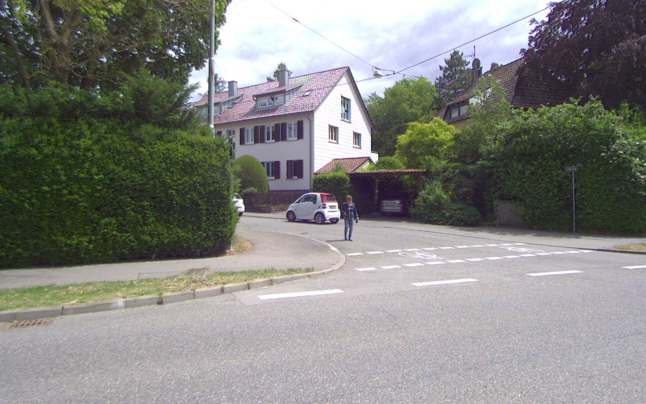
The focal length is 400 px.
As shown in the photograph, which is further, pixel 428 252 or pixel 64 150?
pixel 428 252

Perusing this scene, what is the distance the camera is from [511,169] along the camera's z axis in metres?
19.0

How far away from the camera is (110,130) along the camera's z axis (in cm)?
933

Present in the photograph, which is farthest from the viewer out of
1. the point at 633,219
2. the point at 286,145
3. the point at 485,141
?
the point at 286,145

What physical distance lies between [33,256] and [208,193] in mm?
4002

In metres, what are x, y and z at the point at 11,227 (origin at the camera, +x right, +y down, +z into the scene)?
(-6.73, 0.53, 8.32)

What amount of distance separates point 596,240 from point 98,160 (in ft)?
52.9

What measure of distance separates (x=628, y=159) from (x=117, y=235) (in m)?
19.5

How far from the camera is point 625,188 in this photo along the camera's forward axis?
669 inches

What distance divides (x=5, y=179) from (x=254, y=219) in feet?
39.6

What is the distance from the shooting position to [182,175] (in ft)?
32.0

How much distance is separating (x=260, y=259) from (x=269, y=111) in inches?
906

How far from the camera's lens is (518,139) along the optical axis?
62.3 feet

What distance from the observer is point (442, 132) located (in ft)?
78.8

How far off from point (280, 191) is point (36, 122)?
2252cm

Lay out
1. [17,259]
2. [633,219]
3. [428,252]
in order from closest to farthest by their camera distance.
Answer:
[17,259]
[428,252]
[633,219]

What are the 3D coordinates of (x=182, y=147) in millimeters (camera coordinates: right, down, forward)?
(-3578, -1340, 9939)

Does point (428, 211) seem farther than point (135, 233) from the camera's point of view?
Yes

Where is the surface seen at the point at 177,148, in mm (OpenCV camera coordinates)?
(-3669, -1304, 9830)

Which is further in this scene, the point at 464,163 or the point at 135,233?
the point at 464,163

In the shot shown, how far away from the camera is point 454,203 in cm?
2030

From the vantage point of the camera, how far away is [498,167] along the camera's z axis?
19.7 m

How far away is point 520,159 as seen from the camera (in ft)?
62.5
